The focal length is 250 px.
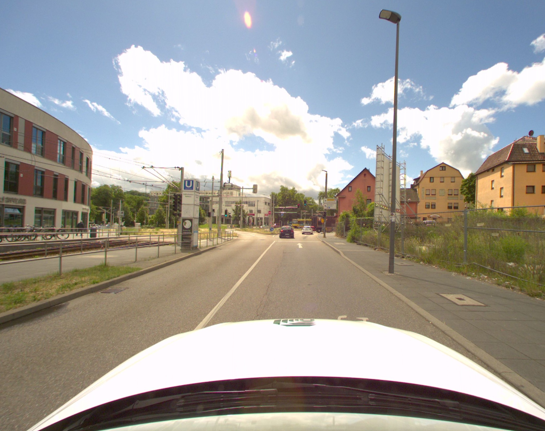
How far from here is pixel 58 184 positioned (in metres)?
29.8

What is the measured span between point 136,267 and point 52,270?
199cm

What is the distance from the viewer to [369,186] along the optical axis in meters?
41.9

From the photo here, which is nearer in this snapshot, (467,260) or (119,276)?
(119,276)

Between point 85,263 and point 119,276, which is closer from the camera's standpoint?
point 119,276

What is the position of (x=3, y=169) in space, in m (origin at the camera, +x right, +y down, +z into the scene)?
(-22.66, -3.77, 23.33)

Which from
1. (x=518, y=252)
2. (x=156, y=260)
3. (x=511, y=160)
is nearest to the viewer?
(x=518, y=252)

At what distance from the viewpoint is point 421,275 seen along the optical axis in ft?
23.4

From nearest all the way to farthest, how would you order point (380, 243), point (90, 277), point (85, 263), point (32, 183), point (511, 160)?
point (90, 277) → point (85, 263) → point (380, 243) → point (32, 183) → point (511, 160)

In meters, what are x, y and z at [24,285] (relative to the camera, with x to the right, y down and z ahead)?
(-5.30, 1.49, 5.81)

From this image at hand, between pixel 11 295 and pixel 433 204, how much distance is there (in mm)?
67763

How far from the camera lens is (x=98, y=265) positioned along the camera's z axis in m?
8.20

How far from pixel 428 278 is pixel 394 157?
12.2 ft

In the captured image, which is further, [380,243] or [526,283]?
[380,243]

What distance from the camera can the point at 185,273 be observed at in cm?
809

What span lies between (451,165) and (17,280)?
70.0 metres

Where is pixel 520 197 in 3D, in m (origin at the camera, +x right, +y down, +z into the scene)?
(36.22, -2.62, 34.13)

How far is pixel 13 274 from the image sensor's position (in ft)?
22.4

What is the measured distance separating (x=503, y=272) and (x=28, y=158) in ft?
117

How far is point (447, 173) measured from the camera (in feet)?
184

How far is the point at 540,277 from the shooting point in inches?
211

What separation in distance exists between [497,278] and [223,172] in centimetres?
2757

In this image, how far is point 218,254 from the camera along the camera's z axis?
12.9 meters
